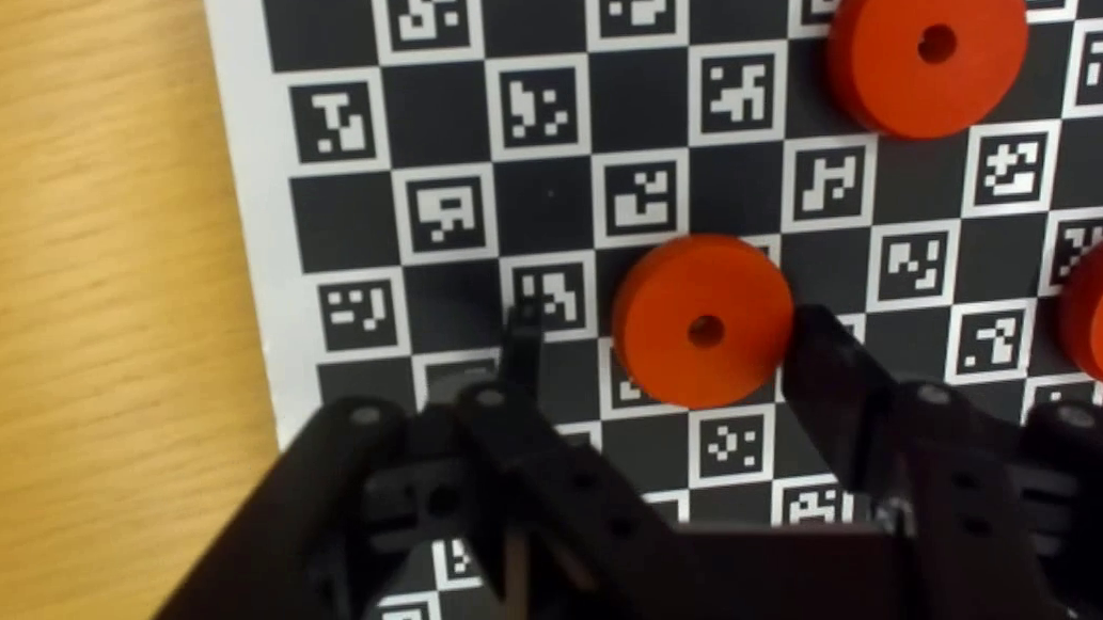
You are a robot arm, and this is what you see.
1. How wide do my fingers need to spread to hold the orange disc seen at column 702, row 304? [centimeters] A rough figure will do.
4 cm
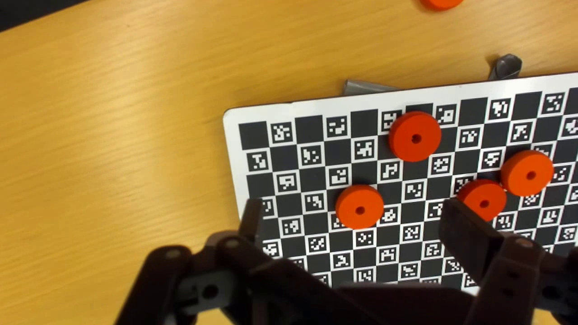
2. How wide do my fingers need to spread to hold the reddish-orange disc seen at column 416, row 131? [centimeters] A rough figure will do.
4 cm
